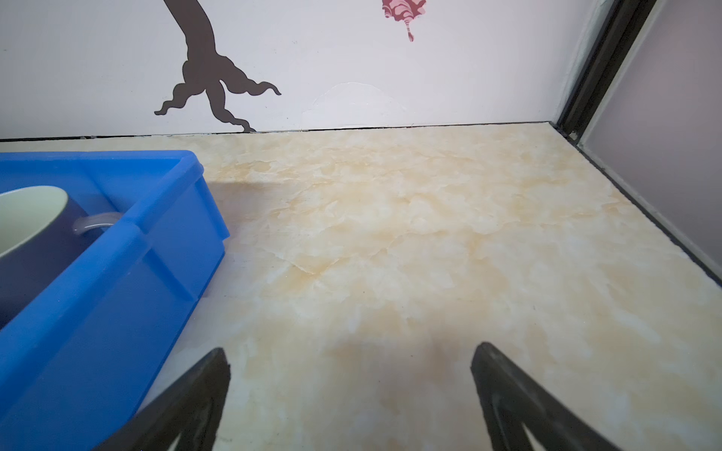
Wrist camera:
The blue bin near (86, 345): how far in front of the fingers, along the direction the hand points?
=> 2.4 centimeters.
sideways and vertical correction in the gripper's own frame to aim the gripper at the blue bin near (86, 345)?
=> 13.0 centimeters to the left and 2.3 centimeters down.
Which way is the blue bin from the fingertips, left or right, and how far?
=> 13.0 centimeters to the left.
